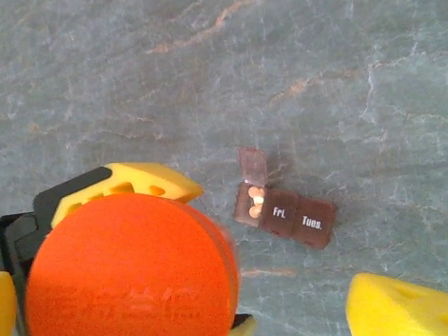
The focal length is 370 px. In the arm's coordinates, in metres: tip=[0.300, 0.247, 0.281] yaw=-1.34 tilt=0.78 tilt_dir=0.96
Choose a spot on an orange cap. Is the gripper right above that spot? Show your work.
Orange cap: at (133, 285)
Going straight down, the gripper lands at: (182, 290)
Gap right in the image ≈ -0.005 m
Gap up in the image ≈ 0.003 m
Image right, in the arm's axes = (cos(yaw), sin(yaw)) = (cos(-1.34), sin(-1.34)) = (0.229, -0.973)
Image up, in the arm's axes = (-sin(yaw), cos(yaw)) = (0.973, 0.229)
Move = gap right * image right + gap up * image up = -0.005 * (0.229, -0.973) + 0.003 * (0.973, 0.229) = (0.002, 0.006) m
Target = tip + move = (0.300, 0.247) + (0.002, 0.006) = (0.302, 0.253) m
Distance to move = sqrt(0.002^2 + 0.006^2) = 0.006 m
Lined up (within 0.02 m)? 0.006 < 0.02, so yes
